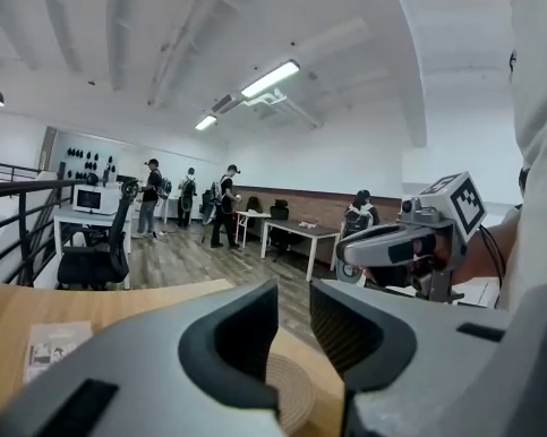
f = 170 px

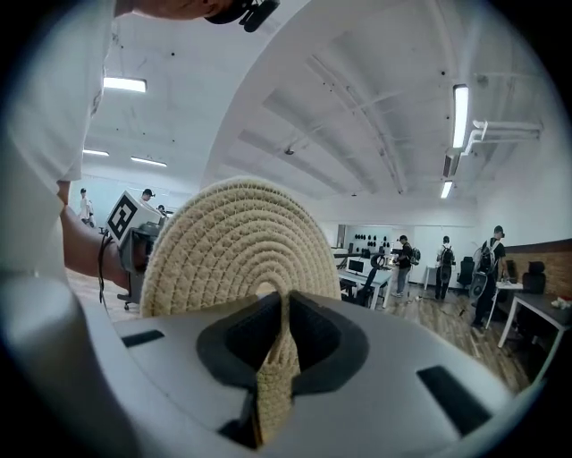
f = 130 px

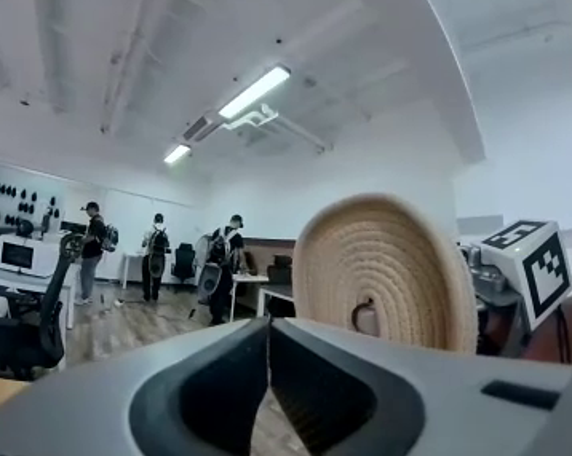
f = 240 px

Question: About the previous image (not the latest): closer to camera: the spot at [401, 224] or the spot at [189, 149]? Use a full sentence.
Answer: The spot at [401, 224] and the spot at [189, 149] differ in depth, and the closer of them is the spot at [189, 149].

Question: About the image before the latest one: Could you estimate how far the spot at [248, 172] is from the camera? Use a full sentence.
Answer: In camera coordinates, the spot at [248, 172] has a depth of 5.21 m.

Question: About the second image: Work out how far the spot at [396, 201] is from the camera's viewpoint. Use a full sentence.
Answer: The spot at [396, 201] has a depth from the camera of 4.52 m.

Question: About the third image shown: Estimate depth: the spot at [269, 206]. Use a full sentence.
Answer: Measured from the camera, the spot at [269, 206] is 4.29 m away.

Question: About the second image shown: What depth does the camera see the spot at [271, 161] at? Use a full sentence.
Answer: The depth at the spot at [271, 161] is 4.26 m.

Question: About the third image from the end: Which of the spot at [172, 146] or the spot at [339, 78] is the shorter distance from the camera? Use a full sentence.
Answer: Of the spot at [339, 78] and the spot at [172, 146], the one nearer the lens is the spot at [339, 78].

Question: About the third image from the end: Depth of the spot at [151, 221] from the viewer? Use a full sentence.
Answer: The depth at the spot at [151, 221] is 3.34 m.

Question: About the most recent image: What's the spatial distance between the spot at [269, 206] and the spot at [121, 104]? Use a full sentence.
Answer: The vector from the spot at [269, 206] to the spot at [121, 104] has a length of 3.21 m.

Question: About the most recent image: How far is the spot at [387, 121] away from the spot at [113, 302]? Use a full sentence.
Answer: The distance separating the spot at [387, 121] and the spot at [113, 302] is roughly 4.89 m.

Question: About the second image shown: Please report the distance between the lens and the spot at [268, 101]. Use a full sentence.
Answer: The distance from the camera to the spot at [268, 101] is 1.97 m.

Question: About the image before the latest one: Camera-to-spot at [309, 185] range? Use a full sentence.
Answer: Measured from the camera, the spot at [309, 185] is 5.96 m away.

